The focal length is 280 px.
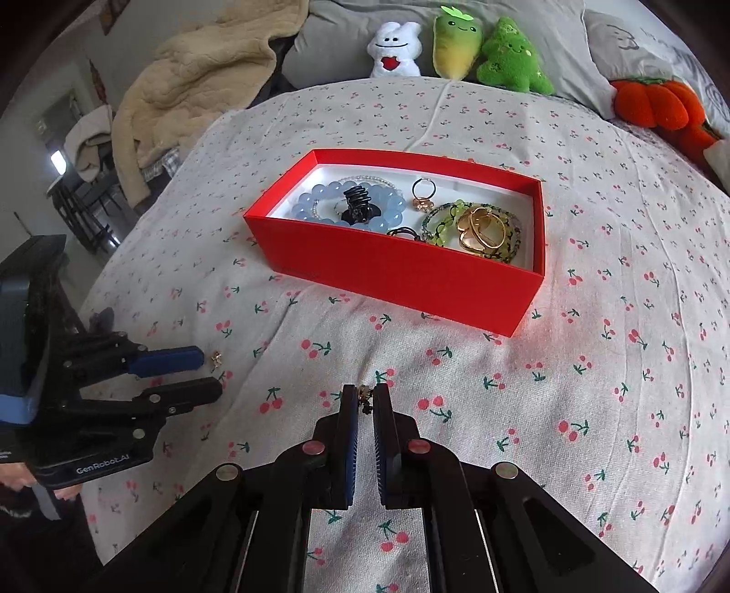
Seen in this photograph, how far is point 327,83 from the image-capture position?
0.596 meters

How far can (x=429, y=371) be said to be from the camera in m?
0.146

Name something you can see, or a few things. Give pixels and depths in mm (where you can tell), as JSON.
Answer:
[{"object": "orange pumpkin cushion", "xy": [657, 107]}, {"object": "earring", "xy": [216, 358], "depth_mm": 174}, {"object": "beige blanket", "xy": [201, 78]}, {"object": "blue bead bracelet", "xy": [320, 203]}, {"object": "red box", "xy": [397, 269], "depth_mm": 145}]

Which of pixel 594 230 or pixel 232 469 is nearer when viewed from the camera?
pixel 232 469

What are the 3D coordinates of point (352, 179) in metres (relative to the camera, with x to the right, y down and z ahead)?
(-0.011, -0.108, 0.195)

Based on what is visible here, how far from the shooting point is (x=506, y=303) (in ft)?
0.426

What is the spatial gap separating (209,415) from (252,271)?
0.377 feet

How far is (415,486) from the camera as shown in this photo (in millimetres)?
67

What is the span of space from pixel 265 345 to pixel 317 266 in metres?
0.061

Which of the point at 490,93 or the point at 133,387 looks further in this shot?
the point at 490,93

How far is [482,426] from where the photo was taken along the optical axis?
4.95 inches

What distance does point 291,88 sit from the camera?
2.076 ft

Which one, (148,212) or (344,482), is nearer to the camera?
(344,482)

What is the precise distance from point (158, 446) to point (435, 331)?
197 mm

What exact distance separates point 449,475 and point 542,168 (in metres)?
0.310

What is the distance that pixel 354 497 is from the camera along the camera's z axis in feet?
0.382

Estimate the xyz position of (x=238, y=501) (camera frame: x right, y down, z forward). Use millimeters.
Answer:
(-33, 47, 57)

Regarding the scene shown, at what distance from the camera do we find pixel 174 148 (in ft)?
1.983
